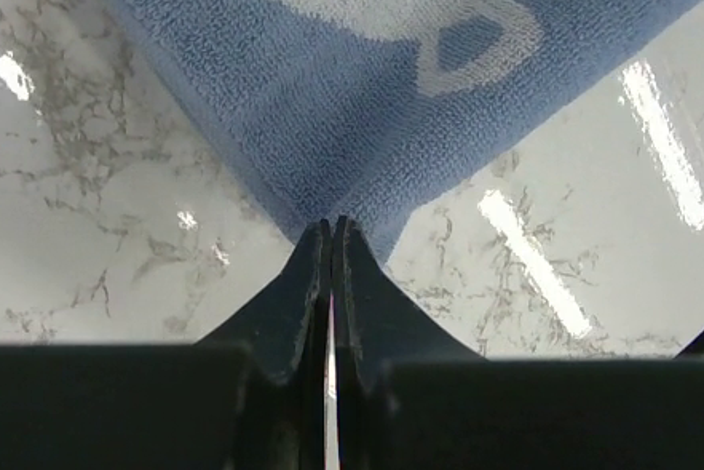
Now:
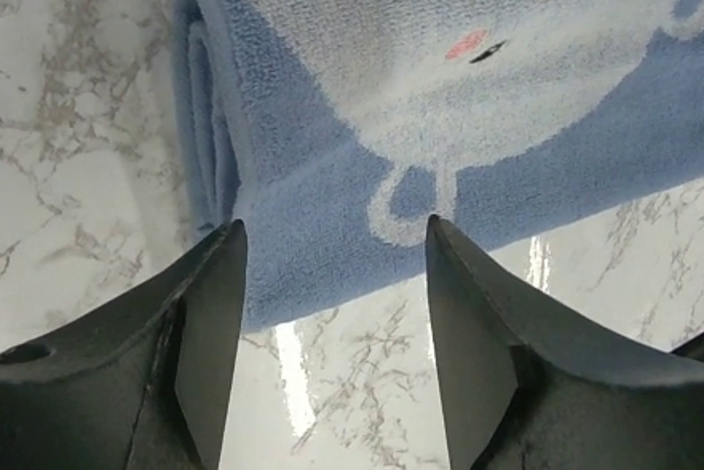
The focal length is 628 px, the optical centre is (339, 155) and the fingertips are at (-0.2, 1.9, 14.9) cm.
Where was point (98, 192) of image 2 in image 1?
[149, 202]
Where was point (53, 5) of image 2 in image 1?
[18, 57]
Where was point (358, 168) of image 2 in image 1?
[377, 65]
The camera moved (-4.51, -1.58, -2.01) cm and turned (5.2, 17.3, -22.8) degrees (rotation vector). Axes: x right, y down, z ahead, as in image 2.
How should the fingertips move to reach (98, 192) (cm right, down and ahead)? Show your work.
Same point in image 1: (149, 202)
Lens distortion: small
With the camera's turn undone = (149, 202) rotated by (-5.2, -17.3, 22.8) degrees = (-100, 139)
Disparity in x = -100 − 98 = -198 px
Pixels from centre = -100 − 339 = -439 px
Depth = (focal length × move right − pixels from centre × move ahead) ÷ disparity = (628 × (-4.51) − (-439) × (-2.01)) ÷ (-198) = (-2832.28 − 882.39) ÷ (-198) = -3714.67 ÷ (-198) = 18.8 cm
Right of the camera = (x − centre x) × depth ÷ focal length = (98 − 339) × 18.8 ÷ 628 = -7.2 cm
Down from the camera = (y − centre y) × depth ÷ focal length = (192 − 155) × 18.8 ÷ 628 = 1.1 cm
From the fingertips = (right, down, depth) − fingertips = (-7.2, 1.1, 18.8) − (-0.2, 1.9, 14.9) = (-7.0, -0.8, 3.9) cm
Between the fingers? no
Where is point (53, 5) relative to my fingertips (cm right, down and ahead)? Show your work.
Same point in image 1: (18, 57)
Lens distortion: small
With the camera's turn undone = (18, 57) rotated by (-5.2, -17.3, 22.8) degrees = (-186, -83)
Disparity in x = -186 − 53 = -239 px
Pixels from centre = -186 − 339 = -525 px
Depth = (focal length × move right − pixels from centre × move ahead) ÷ disparity = (628 × (-4.51) − (-525) × (-2.01)) ÷ (-239) = (-2832.28 − 1055.25) ÷ (-239) = -3887.53 ÷ (-239) = 16.3 cm
Right of the camera = (x − centre x) × depth ÷ focal length = (53 − 339) × 16.3 ÷ 628 = -7.4 cm
Down from the camera = (y − centre y) × depth ÷ focal length = (5 − 155) × 16.3 ÷ 628 = -3.9 cm
From the fingertips = (right, down, depth) − fingertips = (-7.4, -3.9, 16.3) − (-0.2, 1.9, 14.9) = (-7.2, -5.8, 1.4) cm
Between the fingers? no
